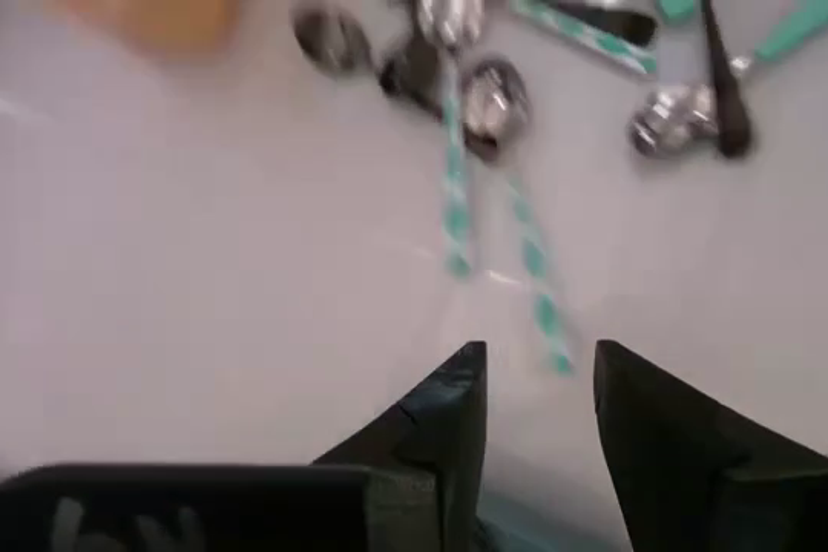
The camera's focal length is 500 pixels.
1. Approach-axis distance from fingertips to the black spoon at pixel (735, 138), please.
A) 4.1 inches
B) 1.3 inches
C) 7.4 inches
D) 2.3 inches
C)
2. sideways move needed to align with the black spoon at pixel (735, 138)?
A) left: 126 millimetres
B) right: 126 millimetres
B)
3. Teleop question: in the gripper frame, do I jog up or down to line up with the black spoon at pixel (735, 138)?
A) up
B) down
A)
